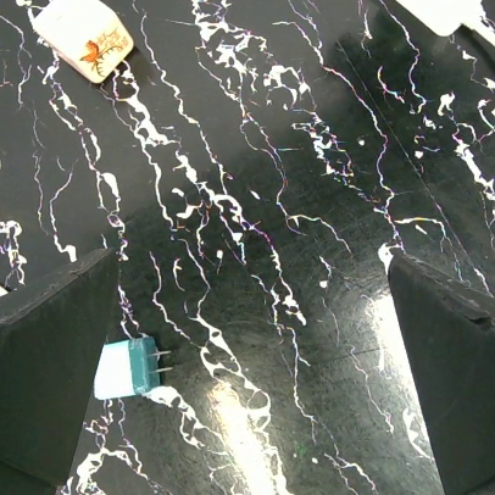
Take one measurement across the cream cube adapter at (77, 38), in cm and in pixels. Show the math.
Actual size ≈ 6.1 cm
Edge pixels: (60, 56), (109, 7)
Size in pixels = √((109 - 60)² + (56 - 7)²) = 69 px
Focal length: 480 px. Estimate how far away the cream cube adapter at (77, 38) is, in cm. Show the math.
Distance = focal length · actual size / size in pixels = 480 · 6.1 / 69 = 42.4 cm
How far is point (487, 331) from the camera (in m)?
0.089
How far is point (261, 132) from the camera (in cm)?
42.6
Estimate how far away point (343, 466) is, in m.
0.353
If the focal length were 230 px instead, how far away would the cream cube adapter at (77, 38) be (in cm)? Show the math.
Distance = focal length · actual size / size in pixels = 230 · 6.1 / 69 = 20.3 cm
